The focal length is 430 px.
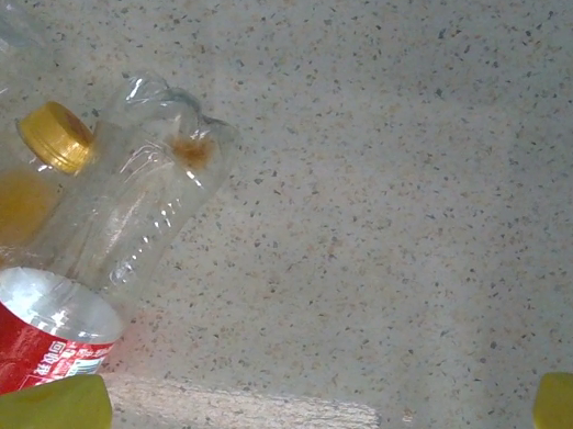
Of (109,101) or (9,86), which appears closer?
(9,86)

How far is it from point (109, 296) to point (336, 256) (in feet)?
0.38

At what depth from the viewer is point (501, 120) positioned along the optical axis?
0.23 meters

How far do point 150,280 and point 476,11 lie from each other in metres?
0.23

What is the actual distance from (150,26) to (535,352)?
0.28m

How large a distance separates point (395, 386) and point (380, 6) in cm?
21.1

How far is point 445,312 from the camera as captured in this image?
233mm

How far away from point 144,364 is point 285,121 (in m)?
0.16

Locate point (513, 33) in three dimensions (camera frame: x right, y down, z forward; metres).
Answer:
(0.125, -0.100, 0.232)

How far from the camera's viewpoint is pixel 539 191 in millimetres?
230

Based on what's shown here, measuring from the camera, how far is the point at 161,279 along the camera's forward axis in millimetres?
244

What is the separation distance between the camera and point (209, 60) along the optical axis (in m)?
0.24

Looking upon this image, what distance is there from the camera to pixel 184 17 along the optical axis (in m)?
0.24

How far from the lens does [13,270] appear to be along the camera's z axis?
19.3 cm

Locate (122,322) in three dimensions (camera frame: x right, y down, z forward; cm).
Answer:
(-8.1, 5.4, 21.5)

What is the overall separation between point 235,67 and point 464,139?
0.13 metres

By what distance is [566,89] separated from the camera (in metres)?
0.23

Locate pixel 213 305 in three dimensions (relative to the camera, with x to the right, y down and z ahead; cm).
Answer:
(-4.1, 5.1, 24.1)

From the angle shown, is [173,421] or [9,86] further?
[173,421]

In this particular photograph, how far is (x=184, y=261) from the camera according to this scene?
9.52 inches
